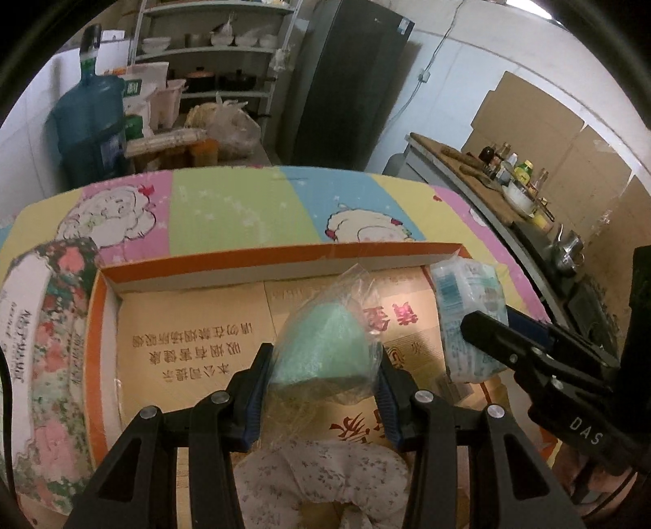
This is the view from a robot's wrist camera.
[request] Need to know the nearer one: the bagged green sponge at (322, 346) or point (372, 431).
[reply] When the bagged green sponge at (322, 346) and point (372, 431) are compared by distance to the camera, the closer is the bagged green sponge at (322, 346).
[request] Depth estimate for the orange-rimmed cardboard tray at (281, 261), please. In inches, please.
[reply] From the viewpoint of this photo, the orange-rimmed cardboard tray at (281, 261) is 6.2 in away.
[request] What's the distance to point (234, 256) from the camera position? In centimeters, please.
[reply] Point (234, 256) sits 13.9 cm from the camera.
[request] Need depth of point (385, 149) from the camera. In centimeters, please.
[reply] The distance between the lens and point (385, 149) is 178.0 cm.
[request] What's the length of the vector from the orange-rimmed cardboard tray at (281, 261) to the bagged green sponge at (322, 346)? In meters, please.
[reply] The segment joining the orange-rimmed cardboard tray at (281, 261) and the bagged green sponge at (322, 346) has a length of 0.081 m.
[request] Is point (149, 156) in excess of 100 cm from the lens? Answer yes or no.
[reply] no
